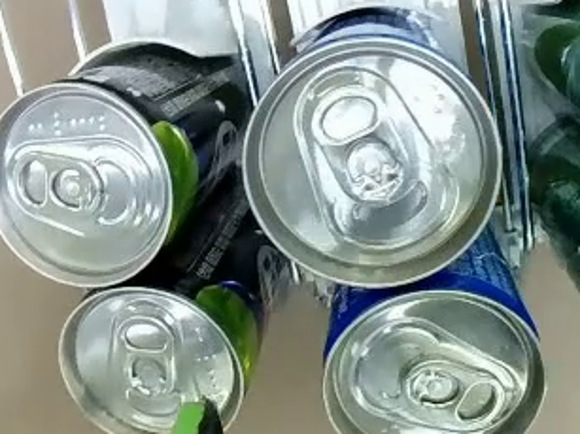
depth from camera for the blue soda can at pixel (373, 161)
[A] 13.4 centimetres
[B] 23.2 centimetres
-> [A] 13.4 centimetres
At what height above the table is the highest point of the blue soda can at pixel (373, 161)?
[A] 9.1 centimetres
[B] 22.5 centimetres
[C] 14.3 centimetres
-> [C] 14.3 centimetres
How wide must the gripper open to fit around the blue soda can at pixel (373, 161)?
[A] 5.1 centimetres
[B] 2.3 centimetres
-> [A] 5.1 centimetres
